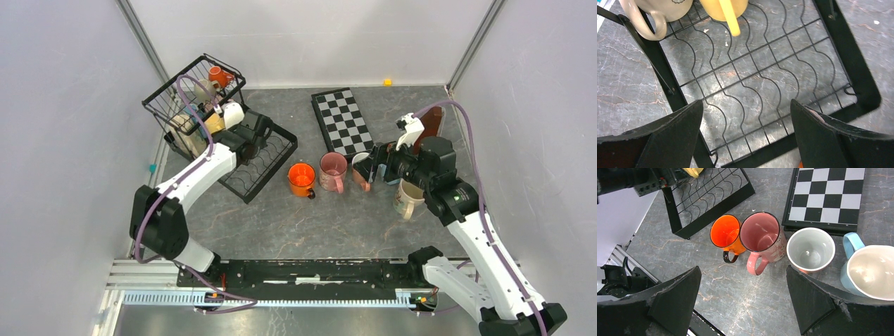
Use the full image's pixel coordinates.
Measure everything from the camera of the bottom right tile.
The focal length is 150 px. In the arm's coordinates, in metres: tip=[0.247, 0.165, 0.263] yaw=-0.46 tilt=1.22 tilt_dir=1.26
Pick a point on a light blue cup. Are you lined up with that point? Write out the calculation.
Light blue cup: pixel (873, 269)
Spot straight below the gripper: (783, 287)
Gap right in the picture ≈ 0.183 m
Gap up in the picture ≈ 0.029 m
Picture right, in the arm's axes = (cos(yaw), sin(yaw)) = (cos(-0.46), sin(-0.46)) = (0.896, -0.444)
Picture up, in the arm's axes = (-sin(yaw), cos(yaw)) = (0.444, 0.896)
Move = gap right * picture right + gap up * picture up = 0.183 * (0.896, -0.444) + 0.029 * (0.444, 0.896) = (0.177, -0.055) m
New position = tip + move = (0.247, 0.165) + (0.177, -0.055) = (0.424, 0.110) m
Length of the move = sqrt(0.177^2 + (-0.055)^2) = 0.185 m
Lined up (within 0.02 m)? 0.185 >= 0.02, so no
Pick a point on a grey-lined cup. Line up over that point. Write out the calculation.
Grey-lined cup: pixel (810, 248)
Spot straight below the gripper: (783, 287)
Gap right in the picture ≈ 0.073 m
Gap up in the picture ≈ 0.090 m
Picture right, in the arm's axes = (cos(yaw), sin(yaw)) = (cos(-0.46), sin(-0.46)) = (0.896, -0.444)
Picture up, in the arm's axes = (-sin(yaw), cos(yaw)) = (0.444, 0.896)
Move = gap right * picture right + gap up * picture up = 0.073 * (0.896, -0.444) + 0.090 * (0.444, 0.896) = (0.105, 0.048) m
New position = tip + move = (0.247, 0.165) + (0.105, 0.048) = (0.352, 0.213) m
Length of the move = sqrt(0.105^2 + 0.048^2) = 0.115 m
Lined up before moving (within 0.02 m)? 0.115 >= 0.02, so no
